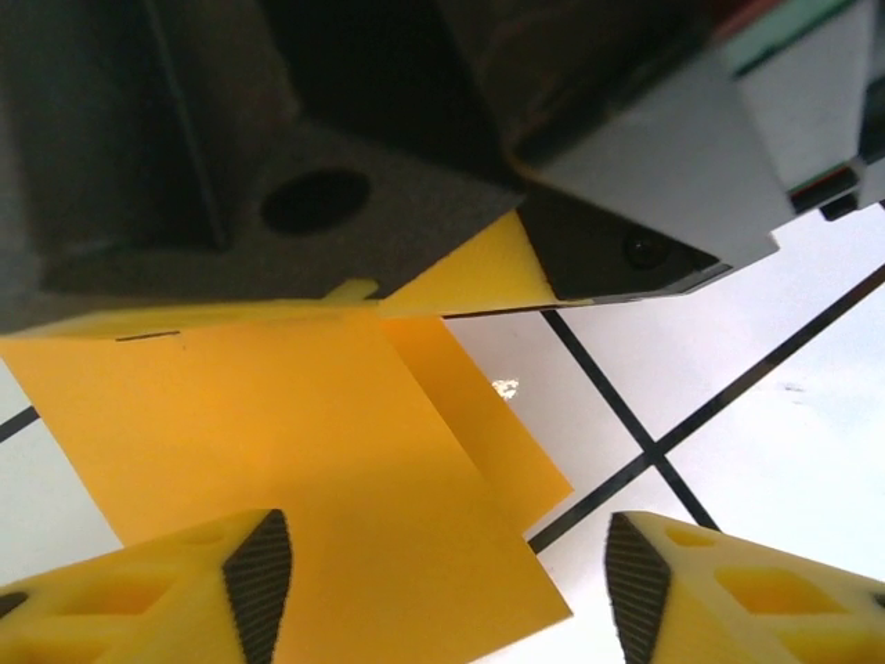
How far back from the lens is the orange-yellow paper at (530,484)? Answer in cm.
13.9 cm

Does the hand's line of travel pass the orange-yellow paper at (530,484) at a distance of 2 cm or less? Answer yes or no.
No

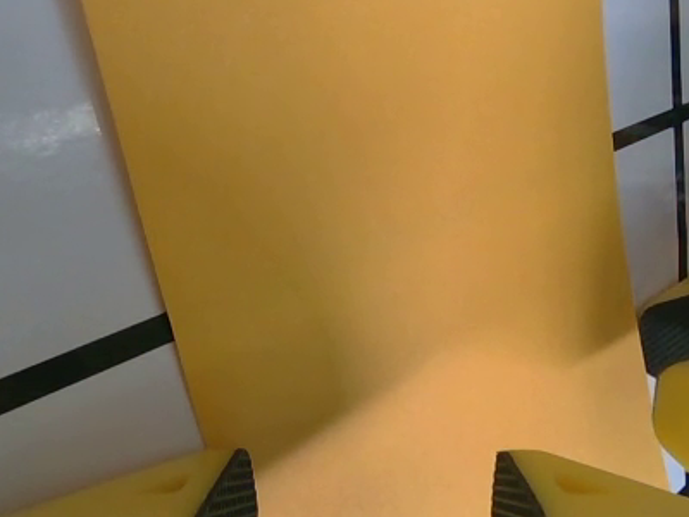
How far back from the lens is the orange-yellow paper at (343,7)? Answer in cm.
9.4 cm

